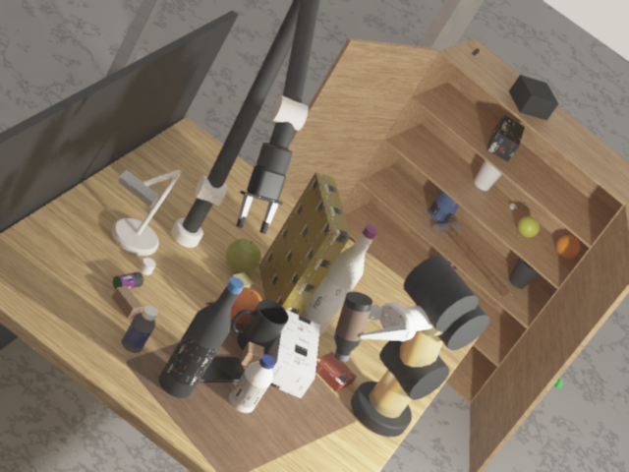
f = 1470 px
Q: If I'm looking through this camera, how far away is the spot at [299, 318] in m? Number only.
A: 3.28
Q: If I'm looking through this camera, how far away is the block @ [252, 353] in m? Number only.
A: 3.16
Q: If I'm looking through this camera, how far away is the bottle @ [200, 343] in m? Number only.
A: 2.92
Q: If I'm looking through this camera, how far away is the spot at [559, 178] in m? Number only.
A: 4.39
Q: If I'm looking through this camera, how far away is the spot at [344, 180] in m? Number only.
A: 4.49
